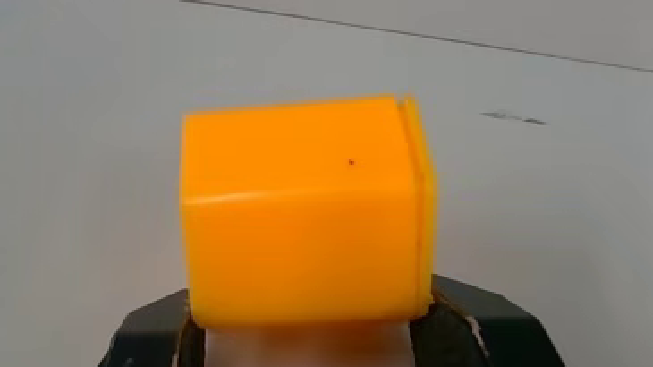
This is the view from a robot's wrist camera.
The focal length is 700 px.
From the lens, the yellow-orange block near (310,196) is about 8.0 cm away.
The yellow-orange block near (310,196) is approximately 2.9 cm in width.
